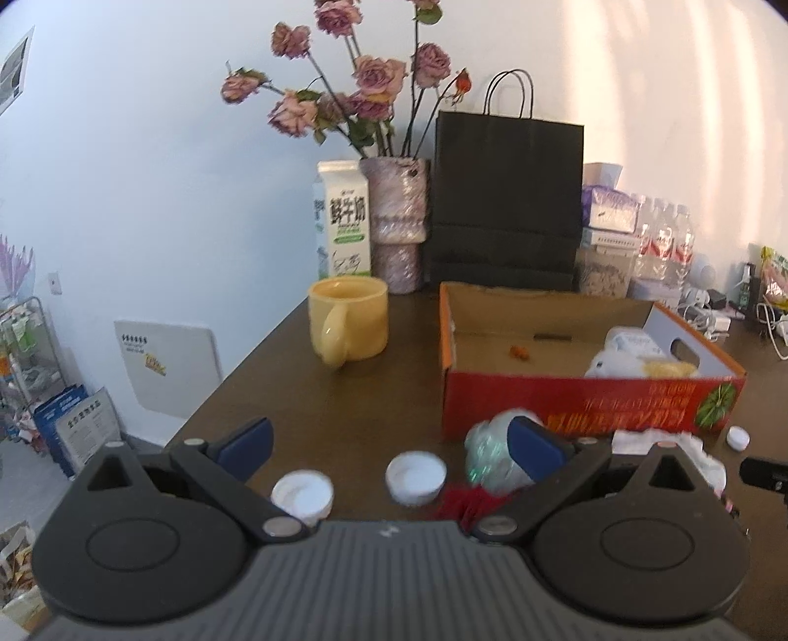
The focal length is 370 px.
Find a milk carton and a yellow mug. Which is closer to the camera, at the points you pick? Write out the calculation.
Milk carton: at (340, 188), depth ≈ 54.1 cm
Yellow mug: at (348, 308), depth ≈ 40.1 cm
Depths: 40.1 < 54.1
Answer: yellow mug
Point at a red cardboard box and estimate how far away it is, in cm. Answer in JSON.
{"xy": [562, 328], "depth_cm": 47.8}
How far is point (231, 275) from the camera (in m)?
0.828
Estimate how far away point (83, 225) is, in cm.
84.5
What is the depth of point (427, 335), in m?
0.501
